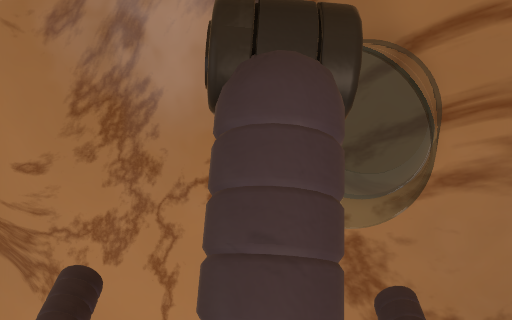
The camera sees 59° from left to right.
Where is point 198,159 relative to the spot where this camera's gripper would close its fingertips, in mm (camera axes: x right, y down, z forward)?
(-39, -17, 194)

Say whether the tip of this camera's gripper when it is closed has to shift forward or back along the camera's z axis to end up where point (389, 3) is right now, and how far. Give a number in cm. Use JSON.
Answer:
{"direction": "forward", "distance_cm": 10.0}

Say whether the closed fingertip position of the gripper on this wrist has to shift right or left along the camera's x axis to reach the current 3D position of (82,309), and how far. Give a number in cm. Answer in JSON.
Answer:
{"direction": "left", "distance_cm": 4.7}

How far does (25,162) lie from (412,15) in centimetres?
36.6

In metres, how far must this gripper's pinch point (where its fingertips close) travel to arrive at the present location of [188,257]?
0.246

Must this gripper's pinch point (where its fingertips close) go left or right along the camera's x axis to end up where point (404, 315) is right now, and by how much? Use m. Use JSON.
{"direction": "right", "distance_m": 0.046}

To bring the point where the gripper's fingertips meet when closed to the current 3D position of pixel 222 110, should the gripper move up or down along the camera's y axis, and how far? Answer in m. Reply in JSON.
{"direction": "up", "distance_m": 0.021}

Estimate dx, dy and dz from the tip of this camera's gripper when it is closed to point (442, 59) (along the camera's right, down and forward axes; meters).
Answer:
(0.096, -0.067, 0.097)

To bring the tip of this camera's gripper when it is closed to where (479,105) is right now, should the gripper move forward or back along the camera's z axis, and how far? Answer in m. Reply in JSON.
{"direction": "forward", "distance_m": 0.096}

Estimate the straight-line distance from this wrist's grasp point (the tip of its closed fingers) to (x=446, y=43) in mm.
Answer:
154

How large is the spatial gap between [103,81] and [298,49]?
325 mm

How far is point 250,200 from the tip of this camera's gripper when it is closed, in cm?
9.1

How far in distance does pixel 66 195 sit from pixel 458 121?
33.6 centimetres

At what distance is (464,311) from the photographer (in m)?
0.265

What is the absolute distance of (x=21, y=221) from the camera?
1.521 feet

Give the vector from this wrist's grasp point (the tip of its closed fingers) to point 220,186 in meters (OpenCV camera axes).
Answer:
(-0.001, -0.014, -0.087)

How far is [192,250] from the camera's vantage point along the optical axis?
1.173ft

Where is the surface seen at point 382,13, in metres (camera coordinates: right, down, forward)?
(0.066, -0.076, 0.233)

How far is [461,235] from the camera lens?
251 mm

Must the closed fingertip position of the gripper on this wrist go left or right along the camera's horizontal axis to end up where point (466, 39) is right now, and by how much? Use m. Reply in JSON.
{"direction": "right", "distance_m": 0.105}
